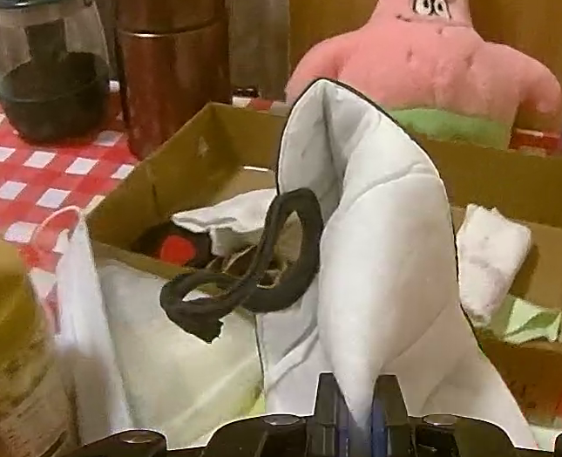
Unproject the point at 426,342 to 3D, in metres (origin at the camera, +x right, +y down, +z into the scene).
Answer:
(0.031, 0.024, 0.136)

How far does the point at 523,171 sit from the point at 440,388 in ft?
1.29

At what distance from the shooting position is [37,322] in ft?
0.99

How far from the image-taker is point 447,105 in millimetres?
501

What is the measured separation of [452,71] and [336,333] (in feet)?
1.35

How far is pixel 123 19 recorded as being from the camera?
1.823ft

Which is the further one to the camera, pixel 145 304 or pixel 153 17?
pixel 153 17

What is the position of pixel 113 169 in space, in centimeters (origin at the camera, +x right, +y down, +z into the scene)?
(-16.3, -5.7, 61.9)

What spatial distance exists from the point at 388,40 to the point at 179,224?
224mm

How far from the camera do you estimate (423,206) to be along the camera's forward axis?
0.14 meters

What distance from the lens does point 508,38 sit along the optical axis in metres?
0.60

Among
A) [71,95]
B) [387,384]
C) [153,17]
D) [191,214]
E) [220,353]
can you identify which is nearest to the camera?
[387,384]

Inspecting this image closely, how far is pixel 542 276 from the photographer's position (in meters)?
0.46

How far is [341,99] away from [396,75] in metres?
0.36

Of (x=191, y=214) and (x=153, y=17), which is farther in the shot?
(x=153, y=17)

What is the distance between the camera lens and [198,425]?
0.31m

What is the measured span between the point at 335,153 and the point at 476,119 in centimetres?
38.0

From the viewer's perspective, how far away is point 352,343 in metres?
0.13

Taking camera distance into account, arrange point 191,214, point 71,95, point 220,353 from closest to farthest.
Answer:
point 220,353 → point 191,214 → point 71,95

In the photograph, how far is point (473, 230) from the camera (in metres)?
0.47

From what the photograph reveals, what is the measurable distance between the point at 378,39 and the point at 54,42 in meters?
0.33

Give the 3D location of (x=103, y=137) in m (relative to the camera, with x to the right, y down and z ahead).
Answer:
(-0.190, -0.096, 0.673)

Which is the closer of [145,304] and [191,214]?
[145,304]
